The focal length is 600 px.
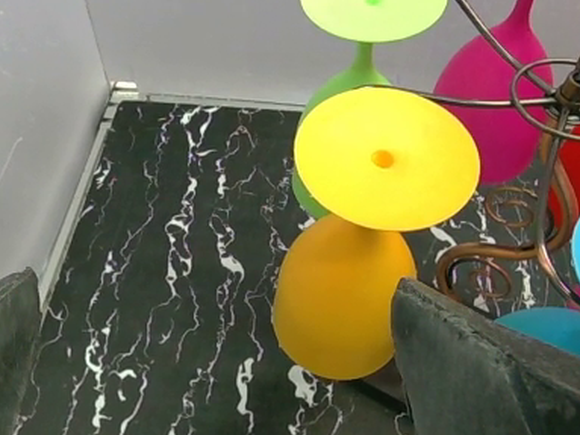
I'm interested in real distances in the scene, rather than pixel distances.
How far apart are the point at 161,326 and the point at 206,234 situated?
116 millimetres

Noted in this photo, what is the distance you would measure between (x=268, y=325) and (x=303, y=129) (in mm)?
346

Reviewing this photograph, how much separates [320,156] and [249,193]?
42.3 cm

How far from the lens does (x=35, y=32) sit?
0.566 m

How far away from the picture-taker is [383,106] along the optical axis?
0.266m

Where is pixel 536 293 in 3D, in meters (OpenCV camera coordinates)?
(0.238, 0.073, 0.606)

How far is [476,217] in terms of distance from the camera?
2.160 feet

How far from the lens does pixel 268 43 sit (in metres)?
0.716

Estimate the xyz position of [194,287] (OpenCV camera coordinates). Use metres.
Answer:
(-0.096, 0.070, 0.592)

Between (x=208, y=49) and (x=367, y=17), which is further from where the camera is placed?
(x=208, y=49)

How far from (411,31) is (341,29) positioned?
0.034 m

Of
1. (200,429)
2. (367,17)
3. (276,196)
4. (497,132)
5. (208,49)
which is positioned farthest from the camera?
(208,49)

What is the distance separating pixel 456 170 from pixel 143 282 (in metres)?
0.417

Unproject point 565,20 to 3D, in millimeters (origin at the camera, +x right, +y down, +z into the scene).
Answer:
(295, -212, 672)

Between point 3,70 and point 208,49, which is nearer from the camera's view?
point 3,70

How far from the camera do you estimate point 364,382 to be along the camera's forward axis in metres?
0.534

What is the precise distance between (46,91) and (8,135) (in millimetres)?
90

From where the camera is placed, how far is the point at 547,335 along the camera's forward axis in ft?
0.938

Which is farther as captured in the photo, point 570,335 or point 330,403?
point 330,403

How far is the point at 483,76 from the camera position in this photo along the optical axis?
1.307ft

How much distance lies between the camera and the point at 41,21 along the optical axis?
1.886 ft

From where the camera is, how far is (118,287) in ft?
1.929

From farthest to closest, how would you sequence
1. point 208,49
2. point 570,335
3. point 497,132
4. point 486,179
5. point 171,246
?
point 208,49, point 171,246, point 486,179, point 497,132, point 570,335
